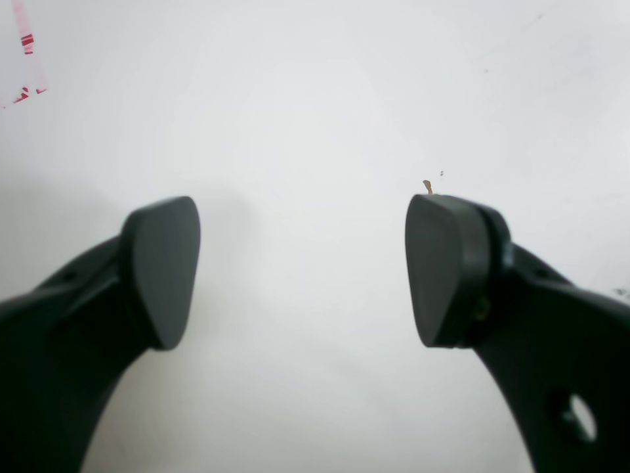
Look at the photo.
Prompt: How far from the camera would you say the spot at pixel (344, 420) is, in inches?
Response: 8.6 in

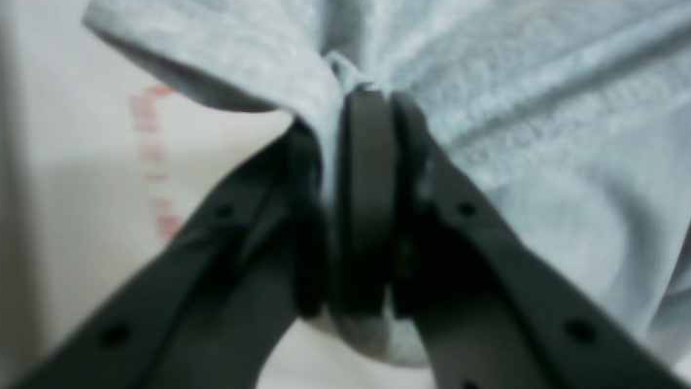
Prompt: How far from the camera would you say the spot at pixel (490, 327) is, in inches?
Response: 2.9 in

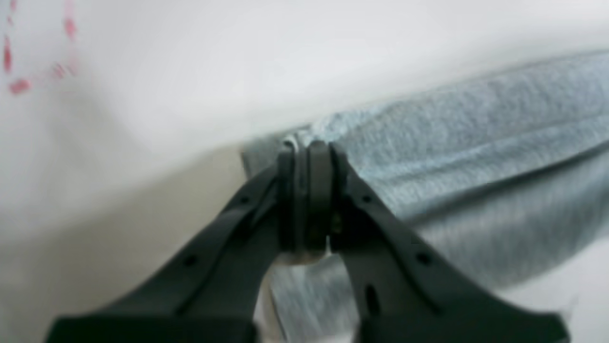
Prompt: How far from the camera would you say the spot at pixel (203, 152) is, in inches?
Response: 7.7 in

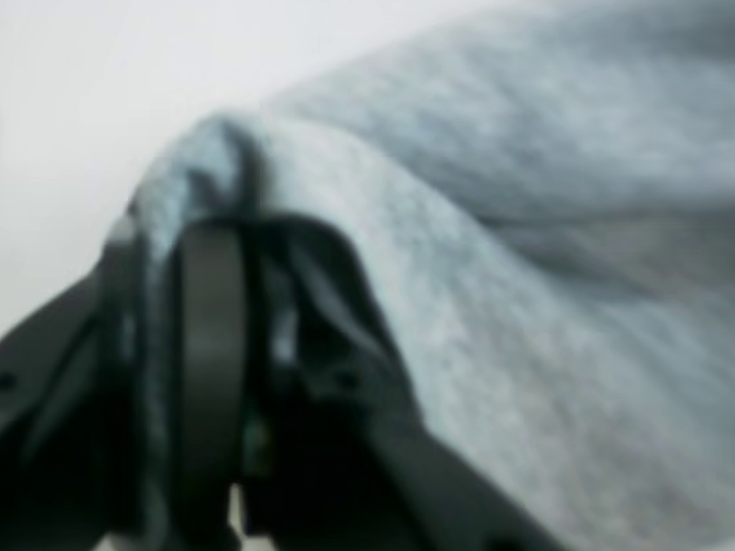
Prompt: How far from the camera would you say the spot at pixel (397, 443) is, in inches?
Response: 3.2 in

